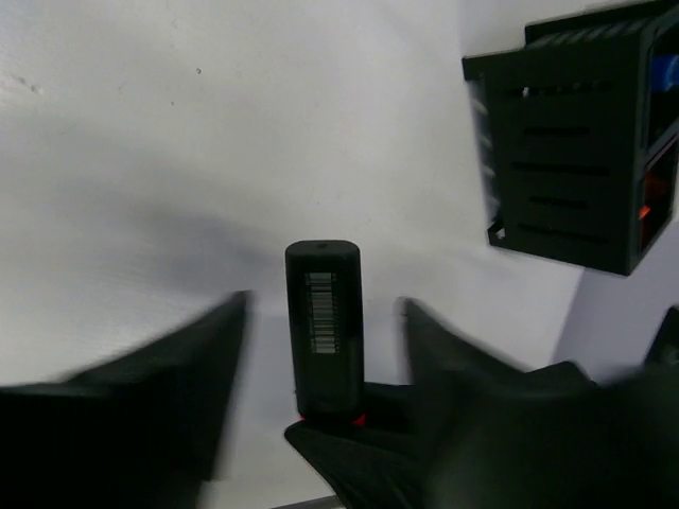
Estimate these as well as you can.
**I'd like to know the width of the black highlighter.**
Somewhere near 2.5cm.

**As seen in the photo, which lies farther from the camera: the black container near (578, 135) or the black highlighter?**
I think the black container.

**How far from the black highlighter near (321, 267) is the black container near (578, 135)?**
My estimate is 27.0cm.

